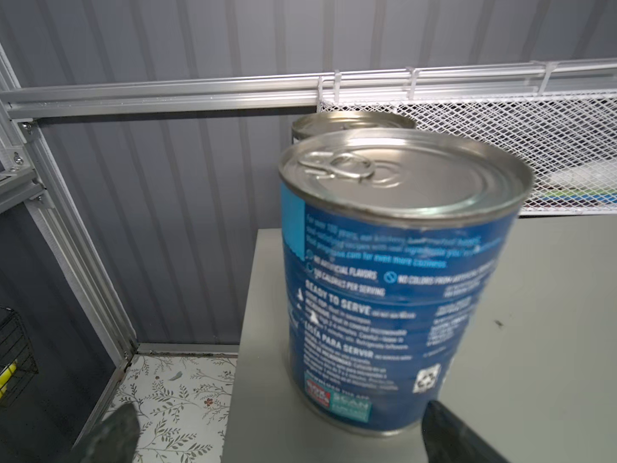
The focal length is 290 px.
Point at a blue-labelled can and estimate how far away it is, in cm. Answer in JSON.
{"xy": [364, 313], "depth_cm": 9.4}
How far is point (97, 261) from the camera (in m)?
0.539
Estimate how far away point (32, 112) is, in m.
0.383
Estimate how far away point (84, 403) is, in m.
0.555
